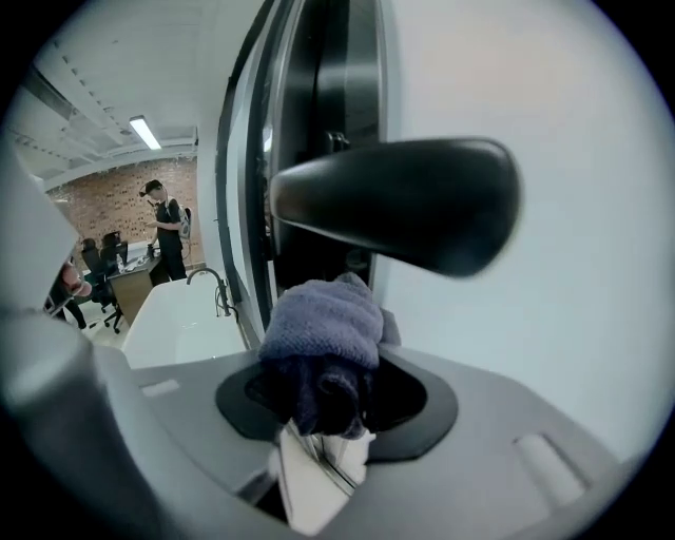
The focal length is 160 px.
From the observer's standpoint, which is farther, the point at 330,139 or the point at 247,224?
the point at 247,224

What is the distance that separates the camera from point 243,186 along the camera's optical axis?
0.148 m

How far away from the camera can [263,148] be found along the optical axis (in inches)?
5.00

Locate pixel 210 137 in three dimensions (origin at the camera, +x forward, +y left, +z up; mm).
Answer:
(1566, 1861, 1861)

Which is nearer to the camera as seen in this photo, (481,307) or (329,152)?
(481,307)

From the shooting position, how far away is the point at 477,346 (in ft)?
0.244

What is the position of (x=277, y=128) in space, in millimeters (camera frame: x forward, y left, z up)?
(103, 50, 113)

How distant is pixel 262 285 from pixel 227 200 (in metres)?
1.607

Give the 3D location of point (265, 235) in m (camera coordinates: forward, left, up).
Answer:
(0.156, 0.075, 0.030)

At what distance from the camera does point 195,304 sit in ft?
3.781

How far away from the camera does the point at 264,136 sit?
12.2 centimetres

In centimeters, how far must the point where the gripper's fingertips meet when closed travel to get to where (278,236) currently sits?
9.2

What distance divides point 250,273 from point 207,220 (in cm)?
254.6

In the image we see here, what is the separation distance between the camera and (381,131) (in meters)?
0.078

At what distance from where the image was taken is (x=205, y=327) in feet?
3.661

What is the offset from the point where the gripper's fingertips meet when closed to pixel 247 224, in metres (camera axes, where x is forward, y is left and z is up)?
(0.047, 0.089, 0.096)

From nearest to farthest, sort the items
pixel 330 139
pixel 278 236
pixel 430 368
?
pixel 430 368, pixel 330 139, pixel 278 236

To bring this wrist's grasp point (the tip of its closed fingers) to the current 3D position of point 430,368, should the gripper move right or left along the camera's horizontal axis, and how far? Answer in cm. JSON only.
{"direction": "right", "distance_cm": 5.2}

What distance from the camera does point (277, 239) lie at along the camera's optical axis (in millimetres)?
132

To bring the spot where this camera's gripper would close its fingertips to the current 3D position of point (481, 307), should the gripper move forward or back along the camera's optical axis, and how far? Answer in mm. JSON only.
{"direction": "back", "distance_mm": 36}

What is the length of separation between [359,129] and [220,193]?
1774 mm

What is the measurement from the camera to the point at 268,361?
0.226ft

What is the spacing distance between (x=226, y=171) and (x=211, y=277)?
1025 millimetres

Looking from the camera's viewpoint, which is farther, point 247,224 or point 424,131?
point 247,224

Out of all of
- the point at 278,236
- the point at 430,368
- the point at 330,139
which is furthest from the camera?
the point at 278,236

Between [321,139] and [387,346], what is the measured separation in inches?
6.04

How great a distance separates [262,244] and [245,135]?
12.2 centimetres
